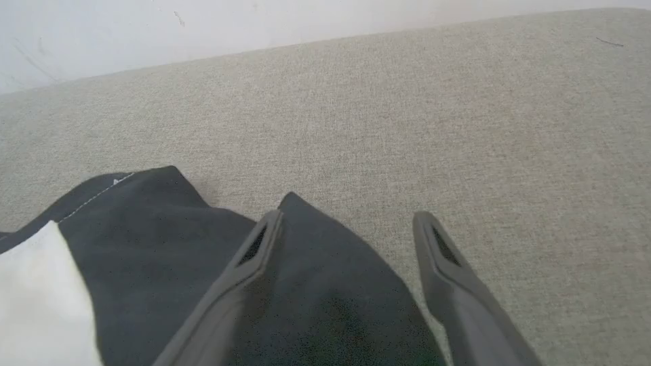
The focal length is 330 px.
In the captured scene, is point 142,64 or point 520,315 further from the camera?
point 142,64

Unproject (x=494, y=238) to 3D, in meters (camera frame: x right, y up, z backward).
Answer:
(0.081, -0.027, -0.156)

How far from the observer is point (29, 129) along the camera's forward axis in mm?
306

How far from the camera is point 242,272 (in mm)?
83

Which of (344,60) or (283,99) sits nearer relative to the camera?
(283,99)

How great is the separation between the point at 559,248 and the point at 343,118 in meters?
0.148

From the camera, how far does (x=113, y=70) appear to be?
1.723ft

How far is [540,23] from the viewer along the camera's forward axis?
0.964 feet

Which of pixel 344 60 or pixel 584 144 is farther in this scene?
pixel 344 60

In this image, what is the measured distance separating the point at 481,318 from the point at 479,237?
0.097 meters

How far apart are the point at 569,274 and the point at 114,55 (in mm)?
600

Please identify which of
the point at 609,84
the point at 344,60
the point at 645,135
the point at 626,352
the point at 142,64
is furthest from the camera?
the point at 142,64

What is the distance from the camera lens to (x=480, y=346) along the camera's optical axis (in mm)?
65

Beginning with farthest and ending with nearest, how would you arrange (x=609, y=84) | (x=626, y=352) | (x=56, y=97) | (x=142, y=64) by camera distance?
1. (x=142, y=64)
2. (x=56, y=97)
3. (x=609, y=84)
4. (x=626, y=352)

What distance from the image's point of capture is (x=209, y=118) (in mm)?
260

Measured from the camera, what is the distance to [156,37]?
47.9 cm

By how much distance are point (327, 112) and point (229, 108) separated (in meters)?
0.080

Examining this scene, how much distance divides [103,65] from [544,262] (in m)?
0.612

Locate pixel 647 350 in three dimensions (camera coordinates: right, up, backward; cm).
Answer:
(12.4, -6.5, -11.7)

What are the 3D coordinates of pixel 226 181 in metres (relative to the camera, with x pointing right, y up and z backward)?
(-0.060, 0.001, -0.209)

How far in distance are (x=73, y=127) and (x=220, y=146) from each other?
0.153 meters

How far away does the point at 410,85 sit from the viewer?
24.8 cm

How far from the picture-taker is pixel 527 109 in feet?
0.690
